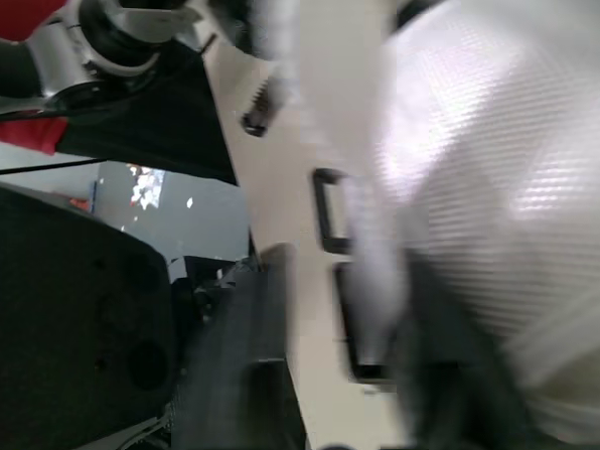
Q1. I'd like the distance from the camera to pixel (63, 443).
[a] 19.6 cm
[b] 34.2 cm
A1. a

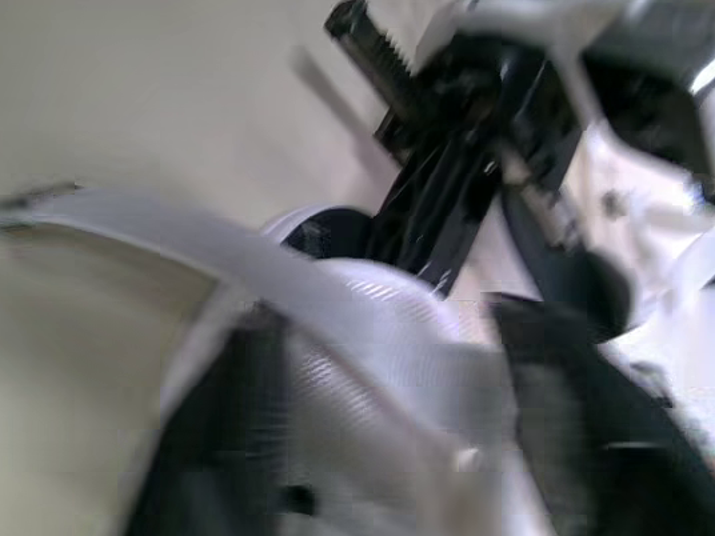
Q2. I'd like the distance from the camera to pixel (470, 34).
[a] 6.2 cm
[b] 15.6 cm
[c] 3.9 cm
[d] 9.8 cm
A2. b

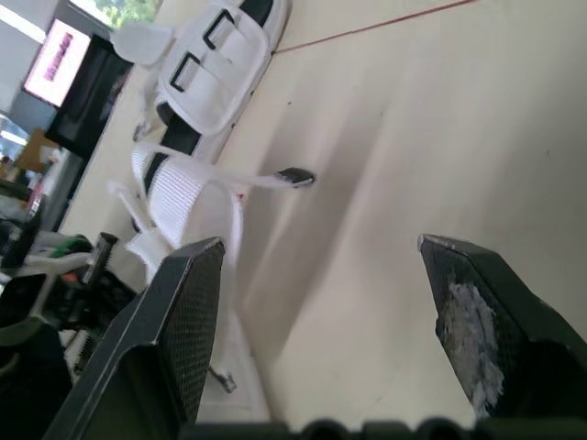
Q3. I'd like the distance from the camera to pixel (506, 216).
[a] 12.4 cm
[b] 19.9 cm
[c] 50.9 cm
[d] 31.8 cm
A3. a

